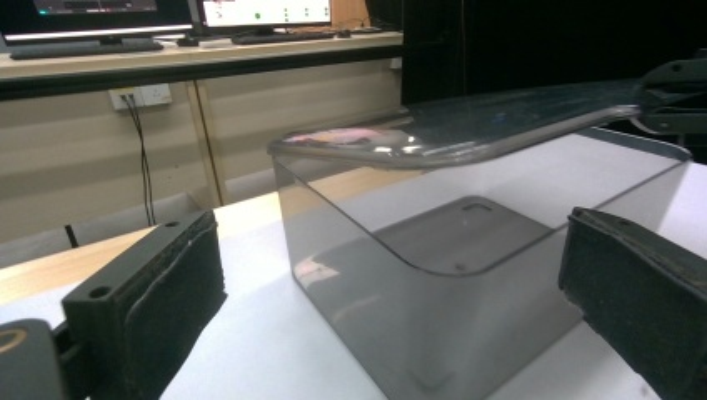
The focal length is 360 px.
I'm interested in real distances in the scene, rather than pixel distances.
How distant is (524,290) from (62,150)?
1.372 metres

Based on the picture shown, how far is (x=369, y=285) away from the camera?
0.165 meters

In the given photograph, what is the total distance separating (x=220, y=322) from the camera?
0.234m

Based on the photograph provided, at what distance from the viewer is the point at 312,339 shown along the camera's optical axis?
22.1 centimetres

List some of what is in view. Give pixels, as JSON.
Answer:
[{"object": "lid", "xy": [467, 125]}]

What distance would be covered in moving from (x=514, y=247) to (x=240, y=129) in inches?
51.24

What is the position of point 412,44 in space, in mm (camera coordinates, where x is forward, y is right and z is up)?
(1292, 216, 559)

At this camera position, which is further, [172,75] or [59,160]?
[59,160]

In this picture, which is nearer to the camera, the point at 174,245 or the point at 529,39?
the point at 174,245

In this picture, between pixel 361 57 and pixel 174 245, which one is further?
pixel 361 57

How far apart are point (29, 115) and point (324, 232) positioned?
127.1cm

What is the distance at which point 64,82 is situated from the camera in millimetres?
780

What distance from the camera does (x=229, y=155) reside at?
1441 millimetres

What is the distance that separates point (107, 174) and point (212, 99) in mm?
434

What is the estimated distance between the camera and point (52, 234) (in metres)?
1.550

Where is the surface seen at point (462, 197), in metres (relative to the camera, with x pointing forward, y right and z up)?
(0.377, 0.115, 0.002)

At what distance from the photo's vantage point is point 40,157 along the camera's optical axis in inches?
42.62

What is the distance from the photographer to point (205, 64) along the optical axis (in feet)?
3.032
